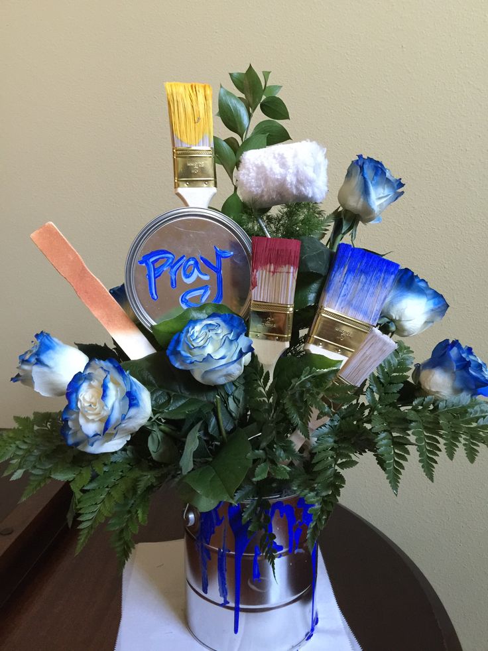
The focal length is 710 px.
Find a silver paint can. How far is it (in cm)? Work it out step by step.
Pixel: (250, 580)
Edge pixels: (237, 506), (262, 648)
Apparent span = √((262 − 237)² + (648 − 506)²) = 144 px
Actual span ≈ 18.5 cm
Depth = focal length × actual span / apparent span = 710 × 18.5 / 144 = 91.2 cm
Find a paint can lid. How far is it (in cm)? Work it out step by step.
Pixel: (187, 265)
Edge pixels: (125, 283), (250, 246)
Apparent span = √((250 − 125)² + (283 − 246)²) = 130 px
Actual span ≈ 16.3 cm
Depth = focal length × actual span / apparent span = 710 × 16.3 / 130 = 89.0 cm
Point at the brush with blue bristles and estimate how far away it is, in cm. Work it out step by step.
Pixel: (350, 302)
Edge pixels: (326, 356), (372, 254)
Apparent span = √((372 − 326)² + (356 − 254)²) = 112 px
Actual span ≈ 13.1 cm
Depth = focal length × actual span / apparent span = 710 × 13.1 / 112 = 83.0 cm
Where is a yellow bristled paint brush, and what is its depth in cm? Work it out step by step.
Pixel: (191, 142)
Edge pixels: (187, 83), (197, 207)
Apparent span = √((197 − 187)² + (207 − 83)²) = 124 px
Actual span ≈ 15.6 cm
Depth = focal length × actual span / apparent span = 710 × 15.6 / 124 = 89.3 cm
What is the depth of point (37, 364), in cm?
75.9
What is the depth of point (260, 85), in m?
1.02
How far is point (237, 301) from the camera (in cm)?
90.1
